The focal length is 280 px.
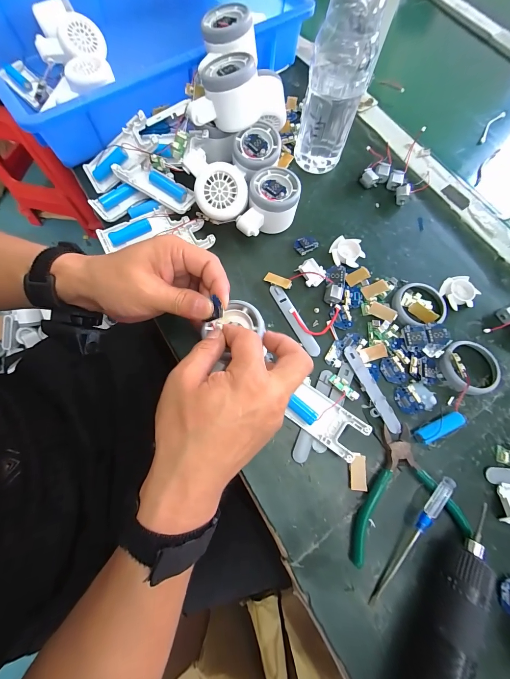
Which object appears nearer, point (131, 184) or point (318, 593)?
point (318, 593)

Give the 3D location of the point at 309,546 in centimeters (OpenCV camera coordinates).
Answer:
(4.8, 18.2, 25.9)

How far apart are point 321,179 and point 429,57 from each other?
19.53 inches

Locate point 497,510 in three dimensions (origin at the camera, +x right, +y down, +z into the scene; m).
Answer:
(0.229, 0.161, 0.278)

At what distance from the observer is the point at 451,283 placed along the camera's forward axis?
0.336m

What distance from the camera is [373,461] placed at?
11.23 inches

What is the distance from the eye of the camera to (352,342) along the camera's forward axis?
318 mm

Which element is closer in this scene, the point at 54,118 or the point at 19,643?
the point at 19,643

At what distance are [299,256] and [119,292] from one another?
0.706 ft

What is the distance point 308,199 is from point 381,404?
10.83 inches

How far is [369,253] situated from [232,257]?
6.80 inches

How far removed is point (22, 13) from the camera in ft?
1.228

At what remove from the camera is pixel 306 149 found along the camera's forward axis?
382 millimetres

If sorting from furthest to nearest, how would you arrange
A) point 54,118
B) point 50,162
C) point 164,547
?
1. point 50,162
2. point 54,118
3. point 164,547

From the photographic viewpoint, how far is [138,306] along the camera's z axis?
0.779ft

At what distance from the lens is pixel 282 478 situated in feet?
0.902

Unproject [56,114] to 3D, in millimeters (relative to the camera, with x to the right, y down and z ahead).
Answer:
(-223, -253, 300)

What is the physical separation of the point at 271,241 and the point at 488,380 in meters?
0.287

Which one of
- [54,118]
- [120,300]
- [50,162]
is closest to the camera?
[120,300]

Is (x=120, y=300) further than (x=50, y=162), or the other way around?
(x=50, y=162)

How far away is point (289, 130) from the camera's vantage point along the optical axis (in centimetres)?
40.4

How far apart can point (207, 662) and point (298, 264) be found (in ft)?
2.155

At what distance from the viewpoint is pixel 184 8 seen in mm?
456
